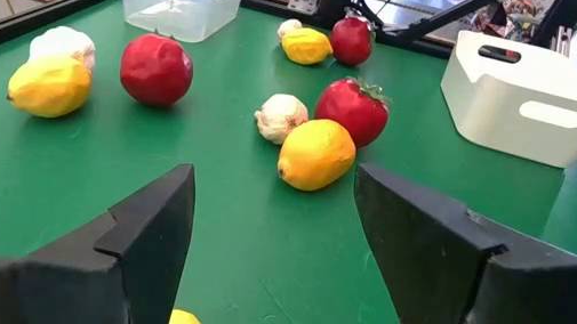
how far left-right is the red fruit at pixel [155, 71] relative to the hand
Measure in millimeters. left: 87
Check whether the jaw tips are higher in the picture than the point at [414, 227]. yes
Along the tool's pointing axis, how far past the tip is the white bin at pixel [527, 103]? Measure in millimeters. 271
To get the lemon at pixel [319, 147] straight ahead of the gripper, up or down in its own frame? down
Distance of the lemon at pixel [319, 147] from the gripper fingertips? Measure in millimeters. 186
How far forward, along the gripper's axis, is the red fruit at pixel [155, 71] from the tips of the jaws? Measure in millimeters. 228
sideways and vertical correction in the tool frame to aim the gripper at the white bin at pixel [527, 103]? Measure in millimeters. right: 286; down: 55
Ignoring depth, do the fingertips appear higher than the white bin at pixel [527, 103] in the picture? no
